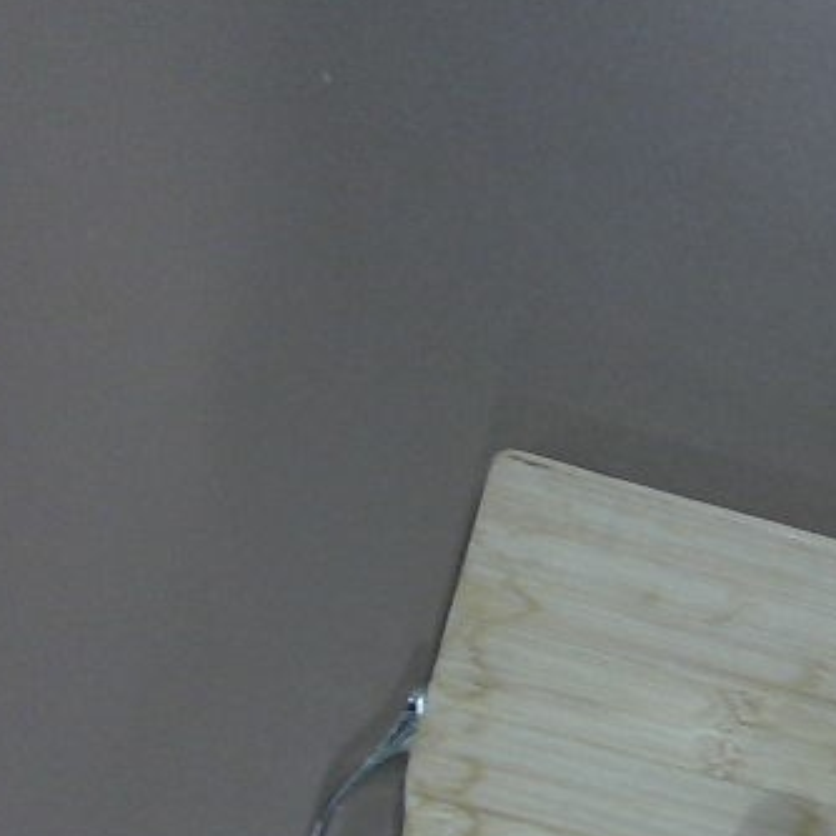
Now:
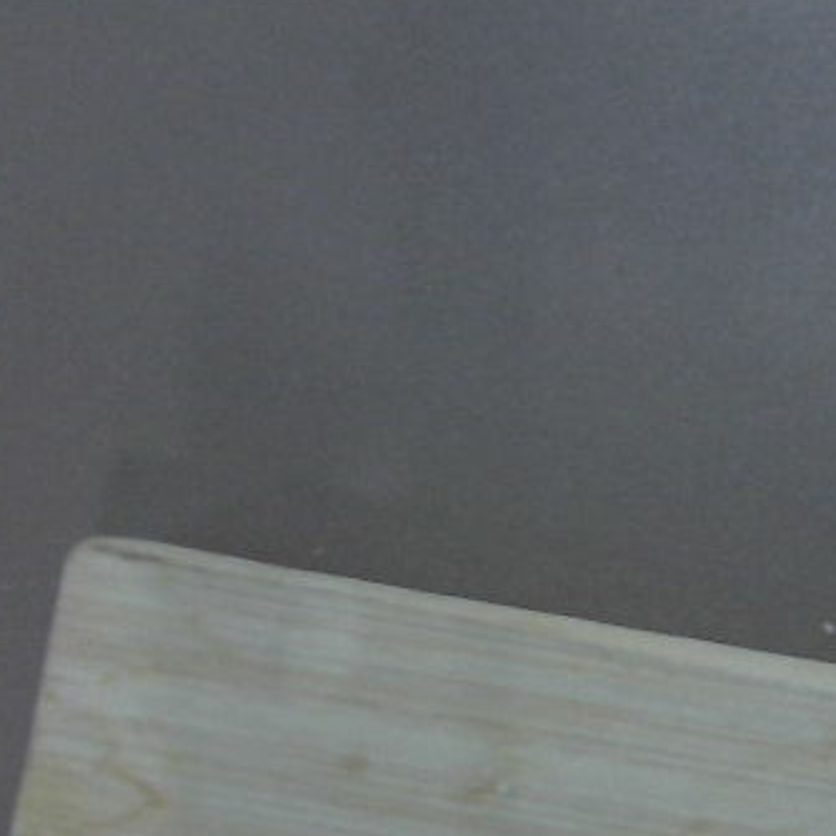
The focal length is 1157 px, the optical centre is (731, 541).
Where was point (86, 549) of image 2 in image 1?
[505, 456]
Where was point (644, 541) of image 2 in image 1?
[818, 478]
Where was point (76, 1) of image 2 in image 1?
[488, 92]
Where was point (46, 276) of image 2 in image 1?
[461, 274]
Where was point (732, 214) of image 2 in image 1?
out of view
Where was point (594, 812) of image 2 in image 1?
[786, 638]
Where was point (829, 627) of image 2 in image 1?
out of view
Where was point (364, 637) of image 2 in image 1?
[661, 523]
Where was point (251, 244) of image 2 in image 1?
[591, 266]
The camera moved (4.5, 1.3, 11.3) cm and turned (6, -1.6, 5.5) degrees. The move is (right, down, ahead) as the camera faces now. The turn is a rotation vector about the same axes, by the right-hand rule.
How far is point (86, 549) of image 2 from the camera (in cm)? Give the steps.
Same point in image 1: (505, 456)
Lens distortion: small
With the camera's turn undone = (505, 456) rotated by (-6, 1.6, -5.5) degrees = (537, 598)
Disparity in x = 537 - 86 = 451 px
Pixels from centre = 537 - 731 = -194 px
Depth = (focal length × move right - pixels from centre × move ahead) / disparity = (1157 × 4.5 - (-194) × 11.3) / 451 = (5206.5 - (-2192.2)) / 451 = 7398.7 / 451 = 16.4 cm
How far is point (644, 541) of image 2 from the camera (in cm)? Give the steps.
Same point in image 1: (818, 478)
Lens distortion: small
With the camera's turn undone = (818, 478) rotated by (-6, 1.6, -5.5) degrees = (850, 589)
Disparity in x = 850 - 644 = 206 px
Pixels from centre = 850 - 731 = 119 px
Depth = (focal length × move right - pixels from centre × move ahead) / disparity = (1157 × 4.5 - 119 × 11.3) / 206 = (5206.5 - 1344.7) / 206 = 3861.8 / 206 = 18.7 cm
